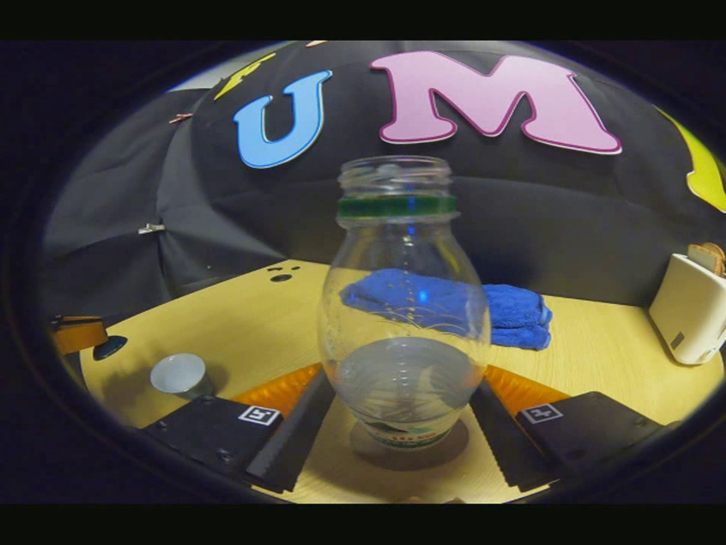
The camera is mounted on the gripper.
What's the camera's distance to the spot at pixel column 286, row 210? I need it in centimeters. 67.2
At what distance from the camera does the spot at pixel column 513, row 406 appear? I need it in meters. 0.077
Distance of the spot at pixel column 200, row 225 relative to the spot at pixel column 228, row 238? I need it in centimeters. 12.9
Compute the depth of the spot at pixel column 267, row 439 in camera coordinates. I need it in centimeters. 6.2
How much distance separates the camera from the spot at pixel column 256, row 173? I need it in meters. 0.644
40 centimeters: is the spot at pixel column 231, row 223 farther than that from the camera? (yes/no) yes
